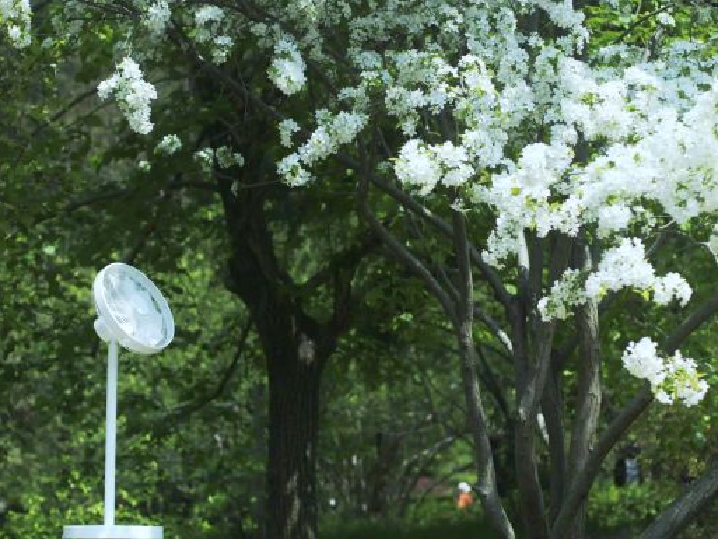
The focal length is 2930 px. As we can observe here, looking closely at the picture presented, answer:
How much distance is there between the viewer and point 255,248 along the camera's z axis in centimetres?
2487

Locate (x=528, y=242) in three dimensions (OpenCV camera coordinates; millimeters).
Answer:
(1104, -173, 19101)

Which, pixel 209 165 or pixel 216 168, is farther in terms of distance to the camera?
pixel 216 168

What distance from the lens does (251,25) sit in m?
16.8

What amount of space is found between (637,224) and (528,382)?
241 centimetres

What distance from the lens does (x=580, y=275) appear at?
1358 cm

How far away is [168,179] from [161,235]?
2.63 meters

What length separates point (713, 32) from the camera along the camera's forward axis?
1926cm

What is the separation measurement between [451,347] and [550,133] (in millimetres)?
16737

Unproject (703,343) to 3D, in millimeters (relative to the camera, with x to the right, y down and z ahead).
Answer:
(2596, 559, 22073)

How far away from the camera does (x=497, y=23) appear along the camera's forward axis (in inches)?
622

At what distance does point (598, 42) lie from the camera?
66.0ft

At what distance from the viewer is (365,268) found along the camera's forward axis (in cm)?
2581

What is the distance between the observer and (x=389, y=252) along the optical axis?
2226 centimetres

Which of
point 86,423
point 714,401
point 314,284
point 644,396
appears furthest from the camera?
point 86,423

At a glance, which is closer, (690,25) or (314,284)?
(690,25)

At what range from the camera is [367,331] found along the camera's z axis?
27.9 meters

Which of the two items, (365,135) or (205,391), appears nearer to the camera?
(365,135)

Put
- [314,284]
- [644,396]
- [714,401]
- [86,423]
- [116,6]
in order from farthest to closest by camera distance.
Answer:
[86,423]
[314,284]
[714,401]
[116,6]
[644,396]

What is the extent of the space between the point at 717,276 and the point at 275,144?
346 cm

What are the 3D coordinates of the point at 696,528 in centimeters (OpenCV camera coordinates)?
(278, 214, 2417)

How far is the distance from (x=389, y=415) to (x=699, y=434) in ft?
71.8

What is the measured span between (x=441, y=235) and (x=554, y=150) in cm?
865
